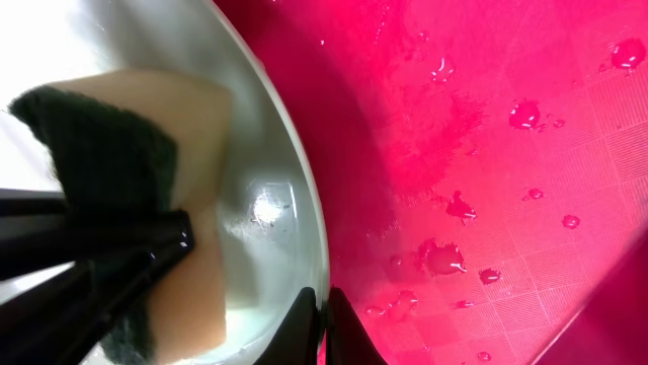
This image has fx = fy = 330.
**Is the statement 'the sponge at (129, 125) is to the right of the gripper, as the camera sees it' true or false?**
false

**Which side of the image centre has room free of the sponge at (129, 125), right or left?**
right

